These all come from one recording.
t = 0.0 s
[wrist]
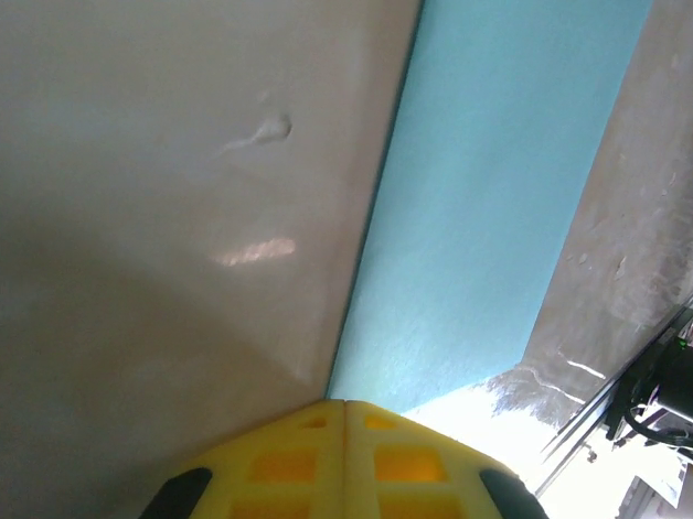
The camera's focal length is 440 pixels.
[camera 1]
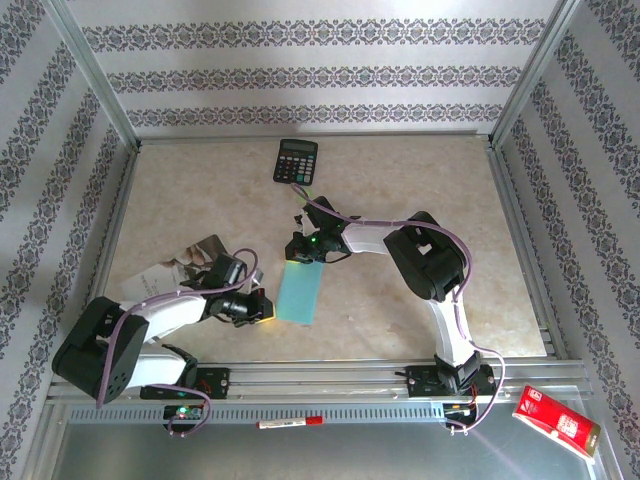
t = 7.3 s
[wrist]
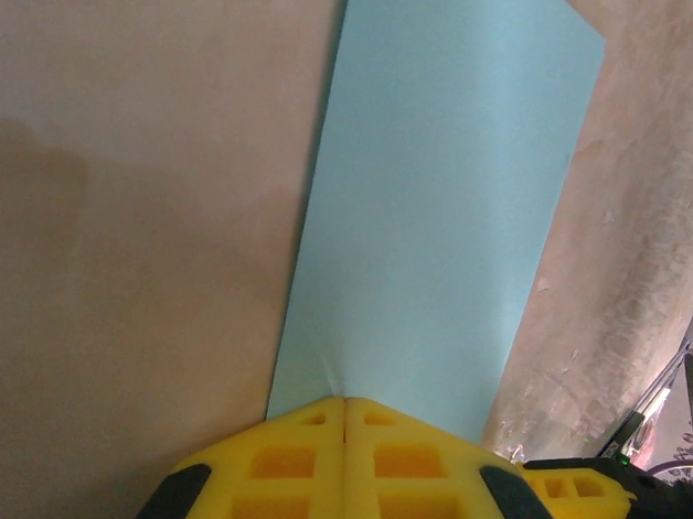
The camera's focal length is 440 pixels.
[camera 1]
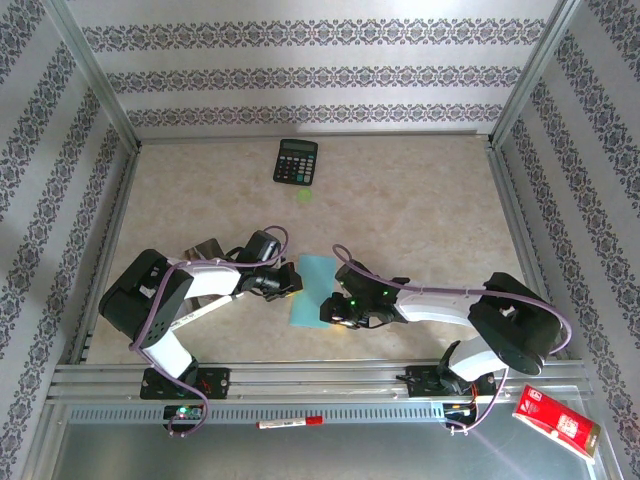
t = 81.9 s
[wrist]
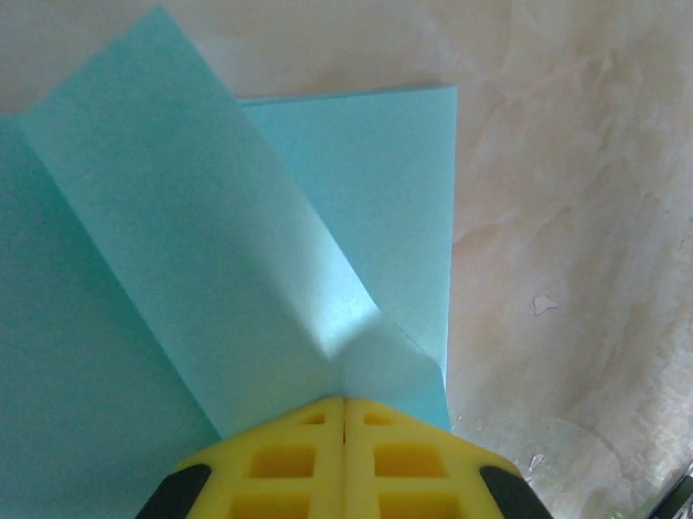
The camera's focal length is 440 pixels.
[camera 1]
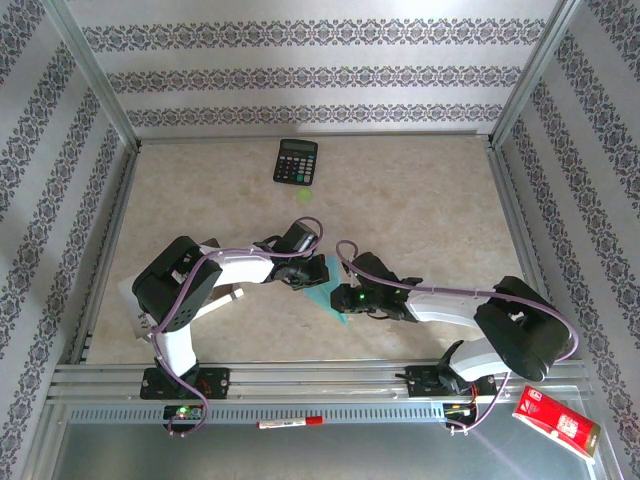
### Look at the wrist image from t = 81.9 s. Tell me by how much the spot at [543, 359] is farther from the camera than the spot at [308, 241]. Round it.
by 7 centimeters

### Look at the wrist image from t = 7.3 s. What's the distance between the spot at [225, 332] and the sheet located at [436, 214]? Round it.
roughly 5 centimeters

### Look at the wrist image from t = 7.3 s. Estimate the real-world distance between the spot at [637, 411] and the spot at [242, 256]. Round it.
They're about 53 centimeters apart.

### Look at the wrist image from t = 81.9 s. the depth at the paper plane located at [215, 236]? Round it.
Approximately 7 centimeters.

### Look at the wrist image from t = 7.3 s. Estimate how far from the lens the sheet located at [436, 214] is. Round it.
Its depth is about 10 centimeters.

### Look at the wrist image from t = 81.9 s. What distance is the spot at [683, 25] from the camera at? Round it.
Around 14 centimeters.

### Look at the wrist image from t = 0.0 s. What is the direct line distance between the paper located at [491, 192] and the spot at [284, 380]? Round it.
About 7 centimeters apart.

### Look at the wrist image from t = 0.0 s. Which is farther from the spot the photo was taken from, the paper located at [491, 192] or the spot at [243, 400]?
The paper located at [491, 192], by depth.

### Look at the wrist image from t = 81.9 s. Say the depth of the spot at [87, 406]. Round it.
The depth is 6 centimeters.

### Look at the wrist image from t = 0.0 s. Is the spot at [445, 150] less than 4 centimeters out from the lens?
No.

